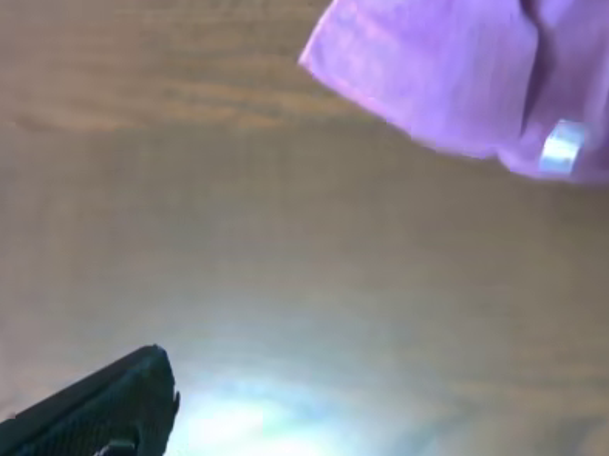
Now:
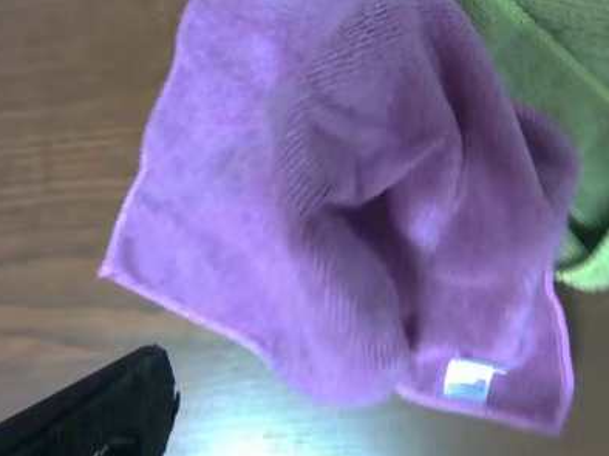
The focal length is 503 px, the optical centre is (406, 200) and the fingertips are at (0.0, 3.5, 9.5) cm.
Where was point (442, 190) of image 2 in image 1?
out of view
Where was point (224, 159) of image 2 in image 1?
out of view
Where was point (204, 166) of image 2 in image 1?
out of view
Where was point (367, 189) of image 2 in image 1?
out of view
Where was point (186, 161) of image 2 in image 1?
out of view
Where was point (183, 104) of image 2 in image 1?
out of view
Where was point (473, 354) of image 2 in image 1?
[569, 117]
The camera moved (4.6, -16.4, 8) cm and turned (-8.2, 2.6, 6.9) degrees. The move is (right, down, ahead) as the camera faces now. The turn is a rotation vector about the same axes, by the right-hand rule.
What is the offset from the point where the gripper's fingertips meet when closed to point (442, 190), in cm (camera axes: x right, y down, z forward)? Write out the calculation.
In image 1: out of view, so can't triangulate
Estimated depth ≈ 17.3 cm
Right of the camera = (x - centre x) · depth / focal length = (442 - 406) · 17.3 / 503 = 1.2 cm
Down from the camera = (y - centre y) · depth / focal length = (190 - 200) · 17.3 / 503 = -0.3 cm
From the fingertips = (right, down, depth) - fingertips = (1.2, -0.3, 17.3) - (0.0, 3.5, 9.5) = (1.2, -3.8, 7.8) cm
If I closed now, would that point be between the fingertips? no
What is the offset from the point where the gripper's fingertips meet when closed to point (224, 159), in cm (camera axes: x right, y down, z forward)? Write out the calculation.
In image 1: out of view, so can't triangulate
Estimated depth ≈ 22.1 cm
Right of the camera = (x - centre x) · depth / focal length = (224 - 406) · 22.1 / 503 = -8.0 cm
Down from the camera = (y - centre y) · depth / focal length = (159 - 200) · 22.1 / 503 = -1.8 cm
From the fingertips = (right, down, depth) - fingertips = (-8.0, -1.8, 22.1) - (0.0, 3.5, 9.5) = (-8.0, -5.3, 12.6) cm
If I closed now, would that point be between the fingertips? no
